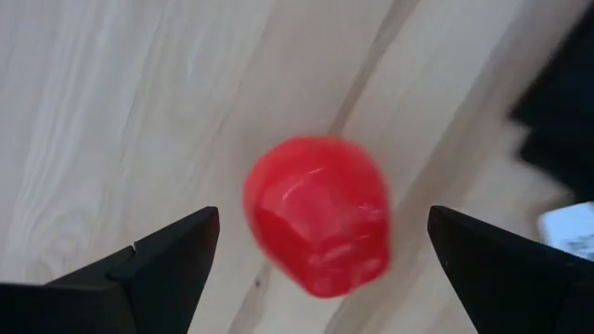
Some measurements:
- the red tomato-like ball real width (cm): 5.1
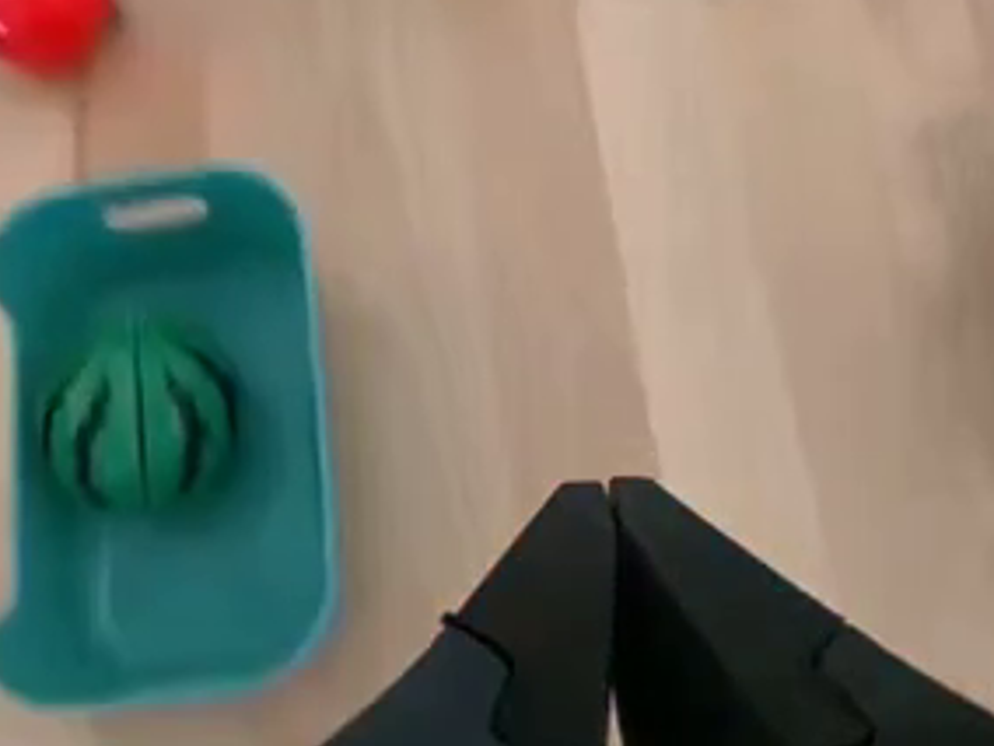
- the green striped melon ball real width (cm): 5.5
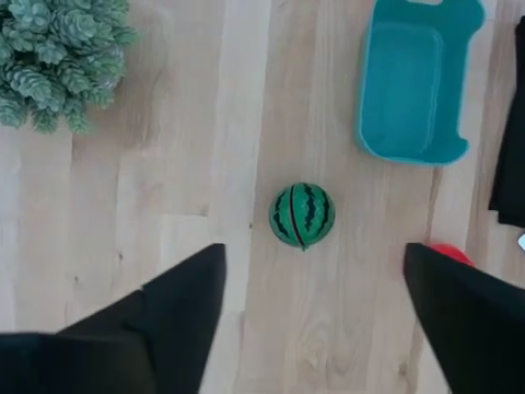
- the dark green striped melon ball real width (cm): 6.0
